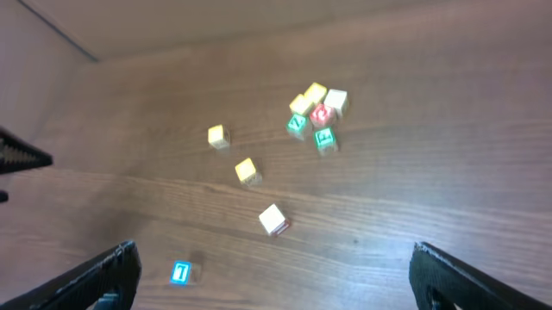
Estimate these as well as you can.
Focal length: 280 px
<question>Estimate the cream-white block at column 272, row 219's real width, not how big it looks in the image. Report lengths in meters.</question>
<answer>0.035 meters</answer>
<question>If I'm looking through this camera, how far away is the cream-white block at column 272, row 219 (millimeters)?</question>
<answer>403 millimeters</answer>
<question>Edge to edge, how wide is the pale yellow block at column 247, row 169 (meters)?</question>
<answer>0.034 meters</answer>
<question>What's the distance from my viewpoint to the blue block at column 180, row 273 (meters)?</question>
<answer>0.418 meters</answer>
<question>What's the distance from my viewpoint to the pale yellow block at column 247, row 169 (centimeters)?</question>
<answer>45.7 centimeters</answer>
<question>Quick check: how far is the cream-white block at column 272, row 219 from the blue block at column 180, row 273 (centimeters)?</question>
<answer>16.3 centimeters</answer>
